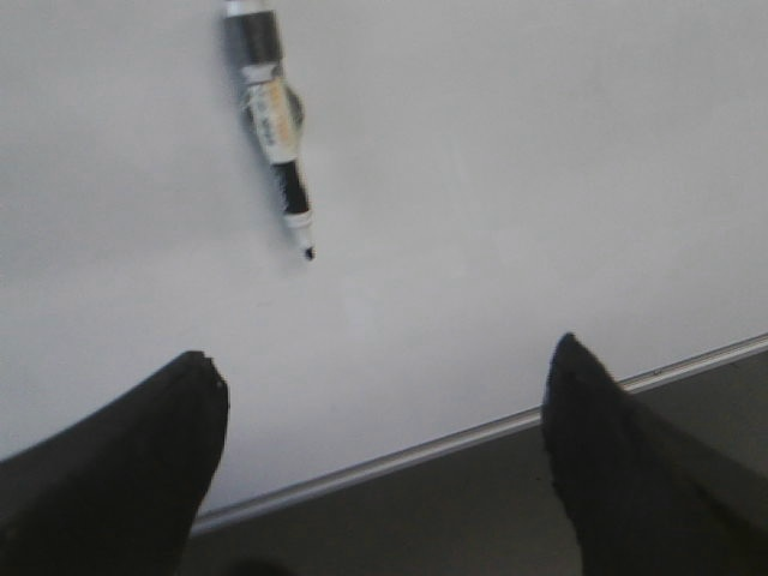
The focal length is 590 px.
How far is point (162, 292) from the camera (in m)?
0.33
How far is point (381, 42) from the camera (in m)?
0.30
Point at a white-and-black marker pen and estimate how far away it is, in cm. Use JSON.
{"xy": [252, 18], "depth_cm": 25.1}
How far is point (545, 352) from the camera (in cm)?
42.1
